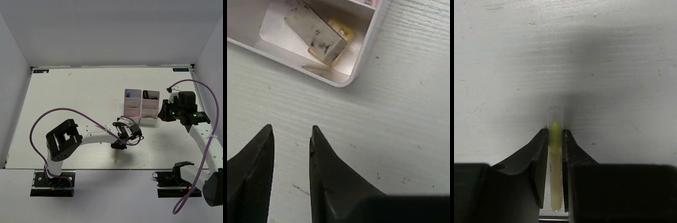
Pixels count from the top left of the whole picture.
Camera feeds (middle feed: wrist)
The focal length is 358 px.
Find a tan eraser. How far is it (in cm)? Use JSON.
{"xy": [319, 33], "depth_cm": 25.4}
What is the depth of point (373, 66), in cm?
27.8
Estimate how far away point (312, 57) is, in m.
0.284
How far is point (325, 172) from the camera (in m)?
0.096
